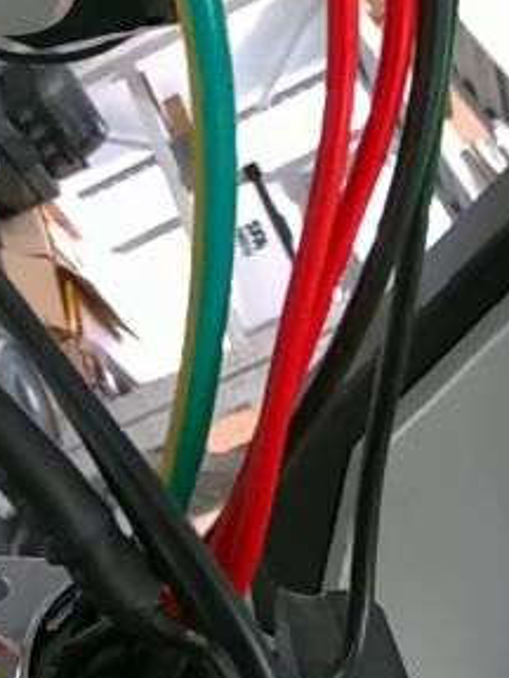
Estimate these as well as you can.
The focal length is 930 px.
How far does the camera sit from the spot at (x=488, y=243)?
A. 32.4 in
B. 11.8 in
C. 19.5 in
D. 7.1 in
D

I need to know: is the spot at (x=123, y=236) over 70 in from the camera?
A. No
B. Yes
B

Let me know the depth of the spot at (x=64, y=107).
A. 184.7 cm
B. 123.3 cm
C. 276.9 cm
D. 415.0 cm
C

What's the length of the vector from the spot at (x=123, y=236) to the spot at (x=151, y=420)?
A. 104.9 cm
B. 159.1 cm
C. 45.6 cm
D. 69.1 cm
A

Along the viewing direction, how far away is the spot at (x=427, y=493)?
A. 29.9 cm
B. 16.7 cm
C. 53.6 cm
B

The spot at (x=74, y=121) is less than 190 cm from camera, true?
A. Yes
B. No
B

